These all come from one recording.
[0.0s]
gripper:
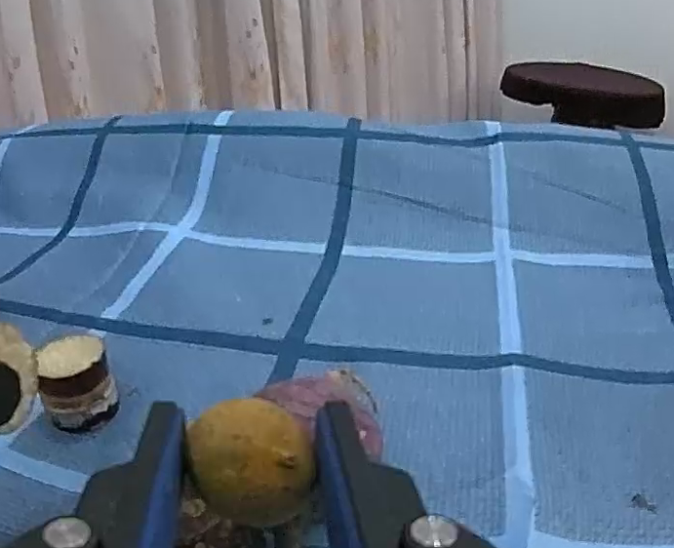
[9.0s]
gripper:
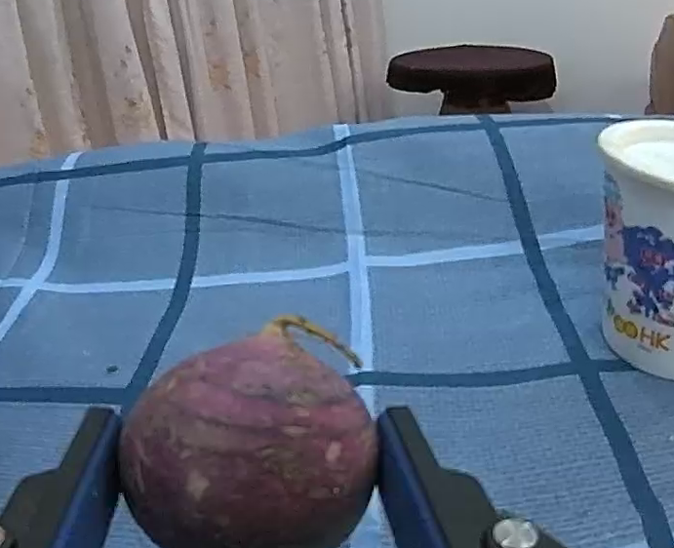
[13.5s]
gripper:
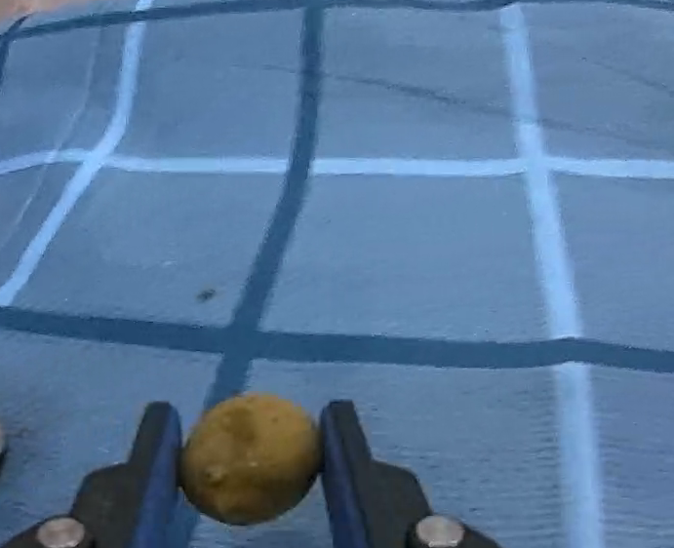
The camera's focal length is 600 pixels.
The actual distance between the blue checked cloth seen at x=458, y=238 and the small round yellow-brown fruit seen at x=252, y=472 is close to 5.4 inches.
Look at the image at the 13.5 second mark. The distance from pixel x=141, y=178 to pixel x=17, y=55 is 6.2 inches.
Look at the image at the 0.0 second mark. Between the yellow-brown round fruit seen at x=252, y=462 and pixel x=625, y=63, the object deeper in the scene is pixel x=625, y=63.
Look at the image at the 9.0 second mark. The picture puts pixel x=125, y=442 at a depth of 4.0 inches.
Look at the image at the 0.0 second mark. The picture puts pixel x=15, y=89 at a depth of 39.9 inches.
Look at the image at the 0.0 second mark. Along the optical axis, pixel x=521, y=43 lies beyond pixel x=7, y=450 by 84.6 inches.
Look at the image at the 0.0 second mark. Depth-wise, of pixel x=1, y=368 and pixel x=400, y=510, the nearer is pixel x=400, y=510.
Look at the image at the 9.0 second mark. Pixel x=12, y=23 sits 42.6 inches from the camera.
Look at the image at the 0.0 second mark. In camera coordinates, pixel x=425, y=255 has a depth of 14.1 inches.
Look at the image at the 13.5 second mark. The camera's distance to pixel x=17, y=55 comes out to 12.7 inches.
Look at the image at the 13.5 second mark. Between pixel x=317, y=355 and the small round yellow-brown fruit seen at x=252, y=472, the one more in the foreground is the small round yellow-brown fruit seen at x=252, y=472.
